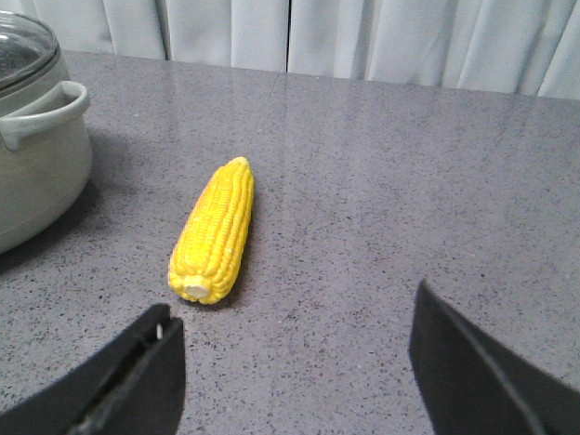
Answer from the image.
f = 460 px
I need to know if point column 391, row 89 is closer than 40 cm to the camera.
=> No
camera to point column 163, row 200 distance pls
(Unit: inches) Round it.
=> 18 in
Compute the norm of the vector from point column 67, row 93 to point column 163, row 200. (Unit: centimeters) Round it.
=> 13 cm
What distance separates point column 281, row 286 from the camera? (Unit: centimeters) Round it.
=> 37 cm
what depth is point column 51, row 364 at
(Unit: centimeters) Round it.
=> 30 cm
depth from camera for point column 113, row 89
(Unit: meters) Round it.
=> 0.64 m
